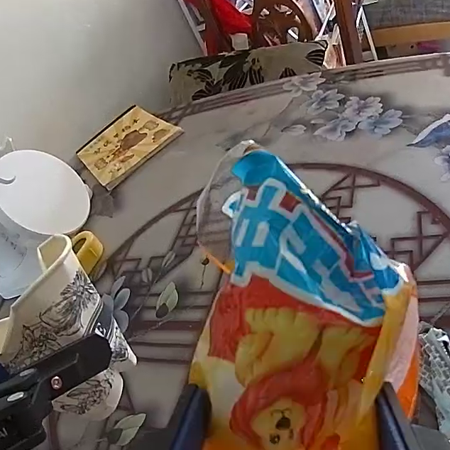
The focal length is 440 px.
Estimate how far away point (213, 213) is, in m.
0.480
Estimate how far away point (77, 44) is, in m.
0.717
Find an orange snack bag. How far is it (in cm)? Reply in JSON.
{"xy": [306, 404], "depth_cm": 11.1}
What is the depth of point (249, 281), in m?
0.110
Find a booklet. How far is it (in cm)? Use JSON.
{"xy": [129, 144], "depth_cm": 67.7}
